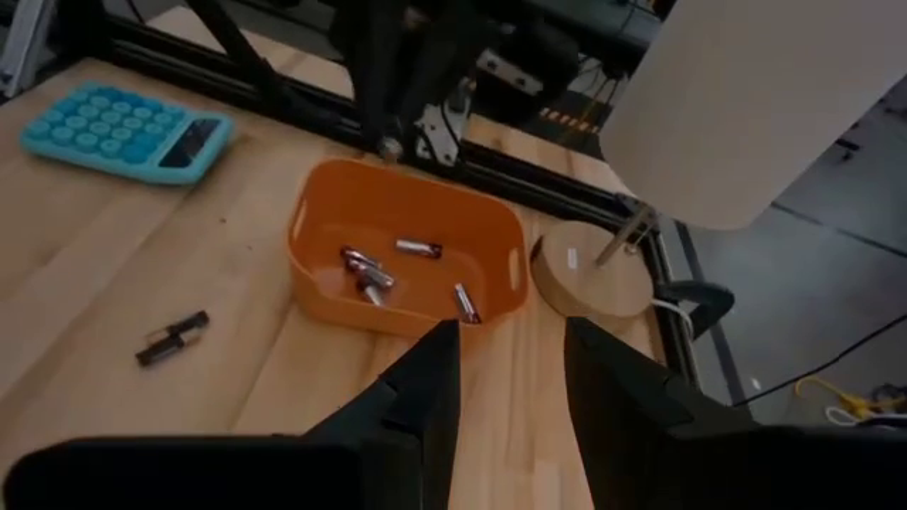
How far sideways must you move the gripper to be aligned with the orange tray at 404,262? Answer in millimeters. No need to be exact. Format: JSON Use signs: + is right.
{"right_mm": -66}
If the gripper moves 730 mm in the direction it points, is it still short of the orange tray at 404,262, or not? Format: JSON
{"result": false}
